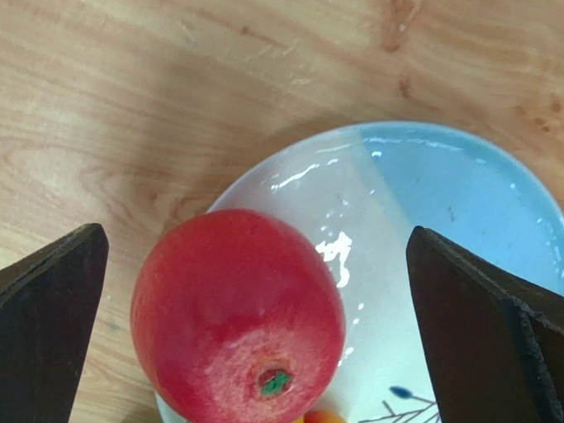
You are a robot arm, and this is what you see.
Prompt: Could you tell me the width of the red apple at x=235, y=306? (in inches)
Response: 2.7 inches

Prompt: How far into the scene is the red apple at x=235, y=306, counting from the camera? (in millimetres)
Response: 167 millimetres

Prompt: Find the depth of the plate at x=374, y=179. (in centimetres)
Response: 24.1 centimetres

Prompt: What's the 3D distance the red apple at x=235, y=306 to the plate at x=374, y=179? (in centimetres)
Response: 10.2 centimetres

